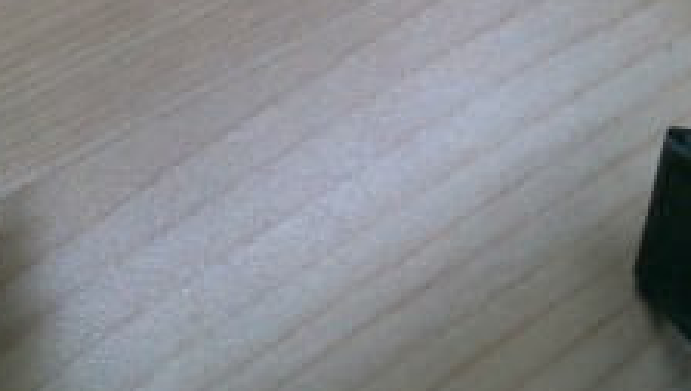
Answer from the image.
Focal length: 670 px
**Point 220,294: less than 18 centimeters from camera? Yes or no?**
Yes

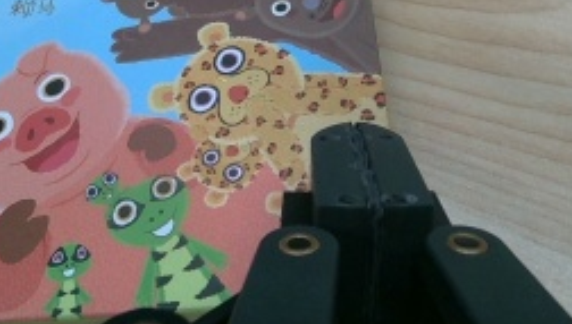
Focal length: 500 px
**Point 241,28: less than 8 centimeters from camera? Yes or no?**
No

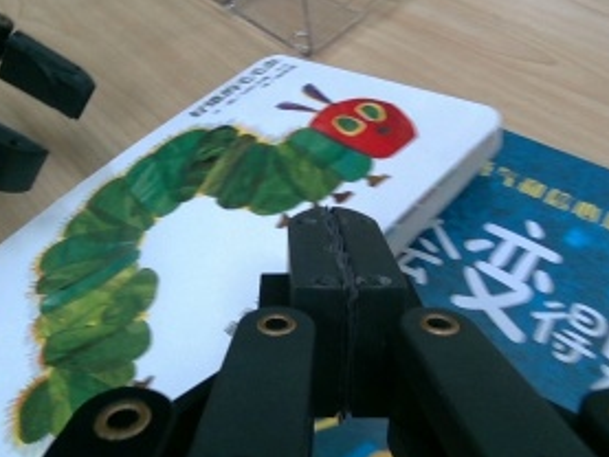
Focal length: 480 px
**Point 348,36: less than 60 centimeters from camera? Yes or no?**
Yes

